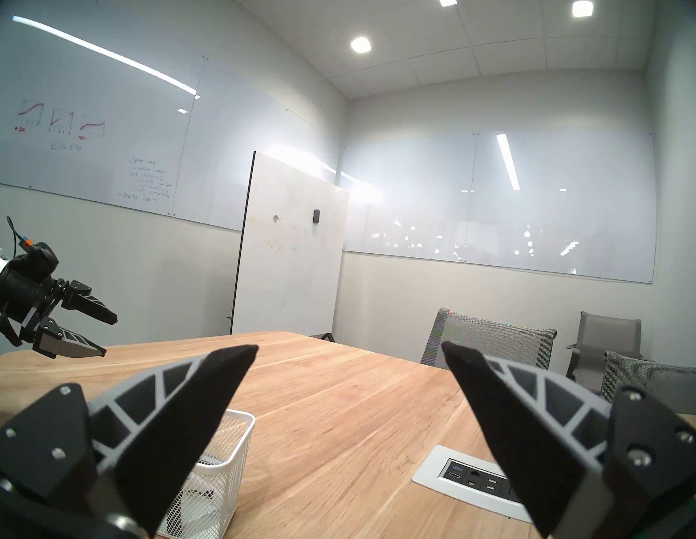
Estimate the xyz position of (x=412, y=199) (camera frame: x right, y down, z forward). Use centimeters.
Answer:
(63.0, -68.9, 291.1)

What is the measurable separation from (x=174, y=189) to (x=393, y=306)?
83.02 inches

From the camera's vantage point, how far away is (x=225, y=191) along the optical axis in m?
2.276

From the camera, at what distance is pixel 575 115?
2148 mm

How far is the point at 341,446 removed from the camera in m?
0.446

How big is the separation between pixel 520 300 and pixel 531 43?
2.098 m

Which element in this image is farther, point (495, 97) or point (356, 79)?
point (356, 79)

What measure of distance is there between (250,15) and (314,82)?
2.929 feet

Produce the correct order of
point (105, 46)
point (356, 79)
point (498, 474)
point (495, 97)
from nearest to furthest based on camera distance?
point (498, 474)
point (105, 46)
point (495, 97)
point (356, 79)

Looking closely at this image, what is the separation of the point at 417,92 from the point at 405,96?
5.21 inches

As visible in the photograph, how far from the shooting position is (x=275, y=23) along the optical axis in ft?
7.546

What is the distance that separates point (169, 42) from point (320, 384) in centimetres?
237.5

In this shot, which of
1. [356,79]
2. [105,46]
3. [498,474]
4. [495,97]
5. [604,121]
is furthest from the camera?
[356,79]

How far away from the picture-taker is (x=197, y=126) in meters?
2.013

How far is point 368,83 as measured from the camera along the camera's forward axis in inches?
119.54

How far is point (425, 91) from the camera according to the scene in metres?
2.916

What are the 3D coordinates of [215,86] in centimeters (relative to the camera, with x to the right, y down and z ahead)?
(-98.8, -136.8, 206.9)

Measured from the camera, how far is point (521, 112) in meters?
2.396

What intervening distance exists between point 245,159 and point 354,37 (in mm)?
1446

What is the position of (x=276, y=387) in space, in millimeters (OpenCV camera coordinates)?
(-158, 258, 641)

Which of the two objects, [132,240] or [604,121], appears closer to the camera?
[132,240]

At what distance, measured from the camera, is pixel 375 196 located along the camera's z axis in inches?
123.76

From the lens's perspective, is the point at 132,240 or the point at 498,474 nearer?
the point at 498,474
